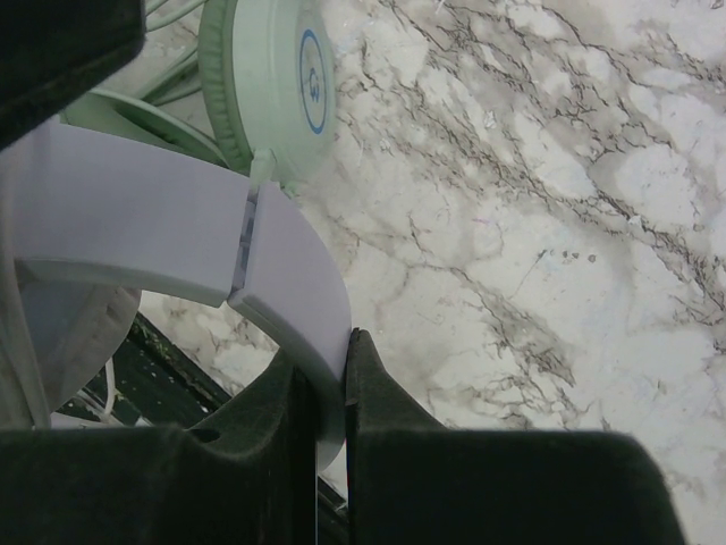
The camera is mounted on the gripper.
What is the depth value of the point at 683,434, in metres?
It's about 0.393 metres away.
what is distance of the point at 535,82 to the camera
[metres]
It's roughly 0.311 metres from the lens.
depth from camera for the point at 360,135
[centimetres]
Roughly 32.2 centimetres.
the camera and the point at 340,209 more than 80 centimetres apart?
no
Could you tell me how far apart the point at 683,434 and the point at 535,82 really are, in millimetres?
roughly 300 millimetres
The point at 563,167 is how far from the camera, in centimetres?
Maybe 32.8 centimetres.
